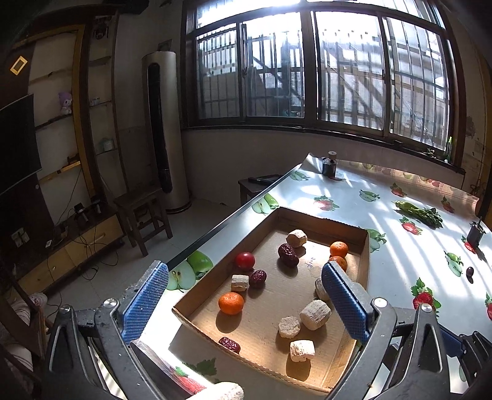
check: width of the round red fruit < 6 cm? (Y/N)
Y

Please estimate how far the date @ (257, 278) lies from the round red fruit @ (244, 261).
3.6 cm

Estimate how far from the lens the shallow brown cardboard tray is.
25.0 cm

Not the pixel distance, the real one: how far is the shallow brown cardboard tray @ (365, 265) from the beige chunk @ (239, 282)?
20.2 cm

